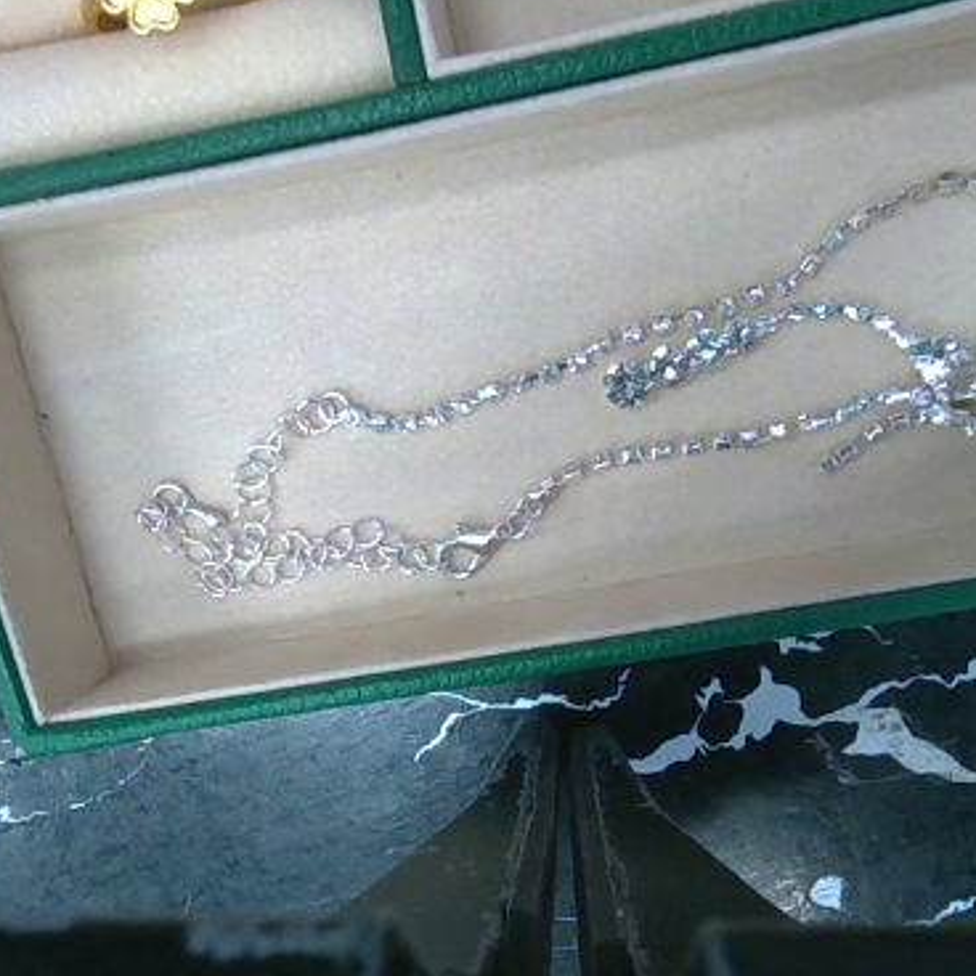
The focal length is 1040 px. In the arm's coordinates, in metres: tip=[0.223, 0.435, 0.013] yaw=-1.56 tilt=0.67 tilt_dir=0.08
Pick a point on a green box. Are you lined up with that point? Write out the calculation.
Green box: at (778, 25)
Going straight down, the gripper lands at: (561, 742)
Gap right in the picture ≈ 0.025 m
Gap up in the picture ≈ 0.088 m
Picture right, in the arm's axes = (cos(yaw), sin(yaw)) = (cos(-1.56), sin(-1.56)) = (0.011, -1.000)
Picture up, in the arm's axes = (-sin(yaw), cos(yaw)) = (1.000, 0.011)
Move = gap right × picture right + gap up × picture up = 0.025 × (0.011, -1.000) + 0.088 × (1.000, 0.011) = (0.088, -0.024) m
Target = tip + move = (0.223, 0.435) + (0.088, -0.024) = (0.311, 0.411) m
Distance to move = √(0.088² + (-0.024)²) = 0.091 m
Lined up (within 0.02 m)? 0.091 ≥ 0.02, so no
